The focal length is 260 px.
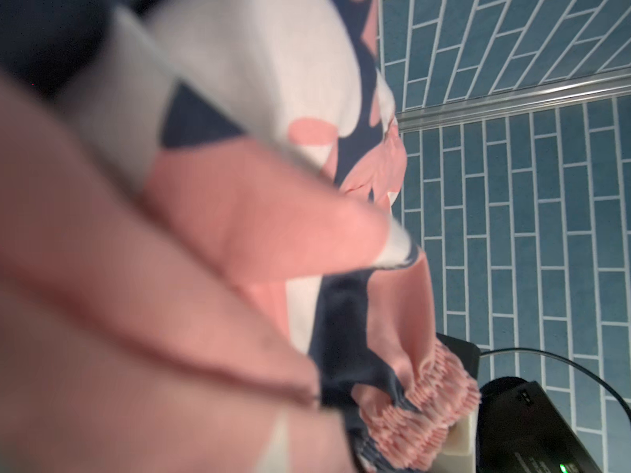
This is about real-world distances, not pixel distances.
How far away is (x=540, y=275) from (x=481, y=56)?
40.7cm

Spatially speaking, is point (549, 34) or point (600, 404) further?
point (600, 404)

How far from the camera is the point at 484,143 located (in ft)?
2.028

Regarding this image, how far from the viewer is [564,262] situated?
571mm

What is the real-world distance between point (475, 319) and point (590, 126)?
415 mm

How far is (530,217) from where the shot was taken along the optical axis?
589 mm

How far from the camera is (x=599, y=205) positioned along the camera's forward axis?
0.567 metres

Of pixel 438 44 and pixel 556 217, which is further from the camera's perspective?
pixel 556 217

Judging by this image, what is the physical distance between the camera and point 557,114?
59.2 cm

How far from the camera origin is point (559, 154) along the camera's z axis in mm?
587

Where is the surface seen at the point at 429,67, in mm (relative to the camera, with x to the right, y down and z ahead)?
(207, -292, 523)

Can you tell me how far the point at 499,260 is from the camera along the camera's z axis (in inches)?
23.40

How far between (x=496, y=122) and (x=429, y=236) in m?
0.264

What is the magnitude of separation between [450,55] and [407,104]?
126 mm

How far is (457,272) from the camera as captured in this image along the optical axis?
0.609m

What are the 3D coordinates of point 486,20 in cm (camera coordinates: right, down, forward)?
(25.4, -30.5, 43.9)
